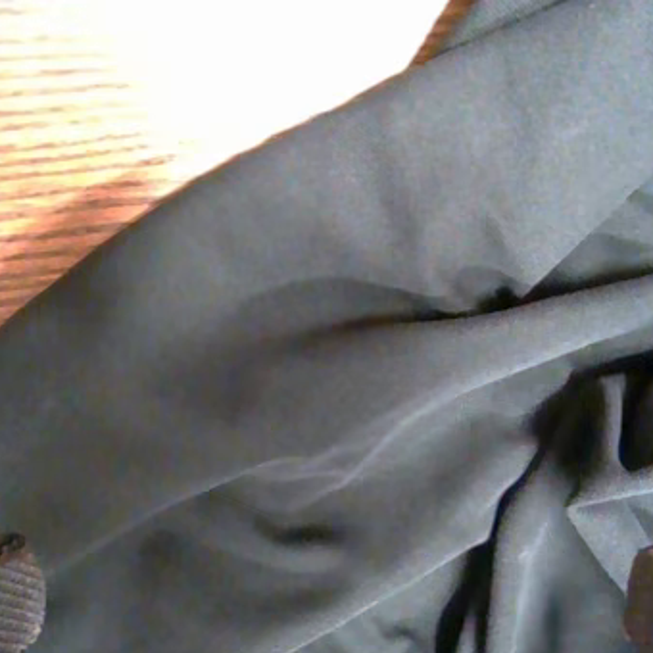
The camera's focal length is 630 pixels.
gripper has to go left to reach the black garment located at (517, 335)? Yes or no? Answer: no
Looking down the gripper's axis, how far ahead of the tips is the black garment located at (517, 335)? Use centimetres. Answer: approx. 9.4 cm
